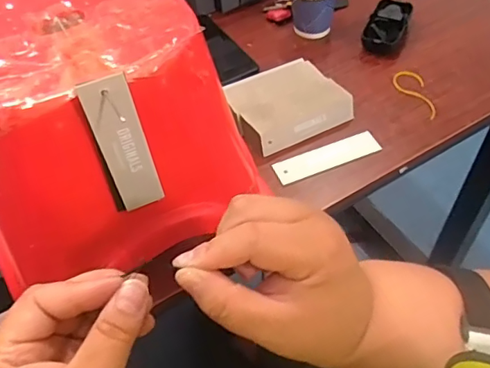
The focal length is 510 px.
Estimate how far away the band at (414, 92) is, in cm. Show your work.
Endpoints: (393, 76), (436, 113)
Physical size ≈ 7.4 cm
Size in the image = √((436 - 393)² + (113 - 76)²) = 57 px
Depth = focal length · physical size / size in the image = 510 · 7.4 / 57 = 66.2 cm
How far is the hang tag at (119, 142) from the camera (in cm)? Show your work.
Endpoints: (98, 79), (143, 206)
Physical size ≈ 9.9 cm
Size in the image = √((143 - 98)² + (206 - 79)²) = 135 px
Depth = focal length · physical size / size in the image = 510 · 9.9 / 135 = 37.4 cm
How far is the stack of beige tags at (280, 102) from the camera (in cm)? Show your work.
Endpoints: (240, 128), (341, 86)
Physical size ≈ 13.5 cm
Size in the image = √((341 - 240)² + (128 - 86)²) = 109 px
Depth = focal length · physical size / size in the image = 510 · 13.5 / 109 = 63.2 cm
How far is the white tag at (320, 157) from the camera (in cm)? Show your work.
Endpoints: (277, 176), (375, 139)
Physical size ≈ 12.2 cm
Size in the image = √((375 - 277)² + (176 - 139)²) = 105 px
Depth = focal length · physical size / size in the image = 510 · 12.2 / 105 = 59.3 cm
